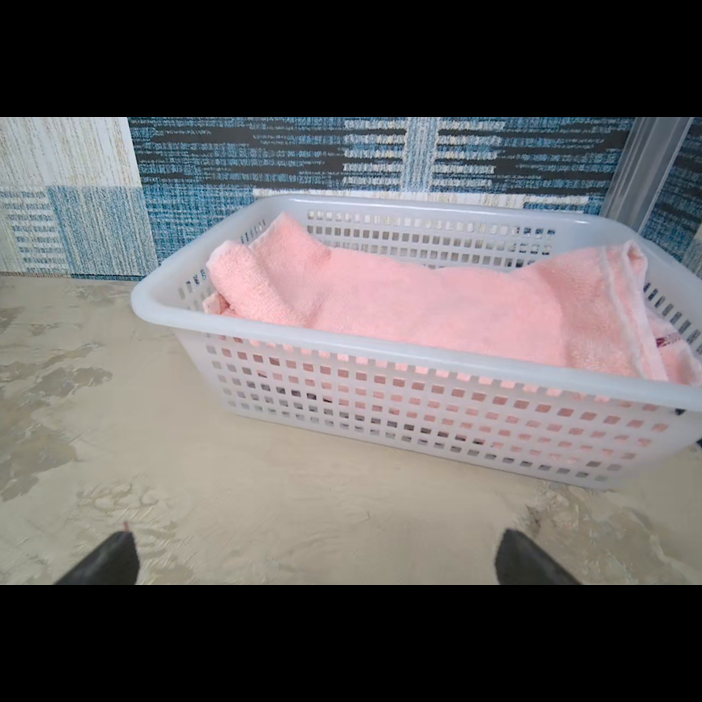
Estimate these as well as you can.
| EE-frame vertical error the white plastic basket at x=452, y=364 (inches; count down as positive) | -0.1 |
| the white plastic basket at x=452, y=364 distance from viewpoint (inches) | 6.8 |
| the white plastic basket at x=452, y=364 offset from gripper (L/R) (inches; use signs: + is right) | 2.6 |
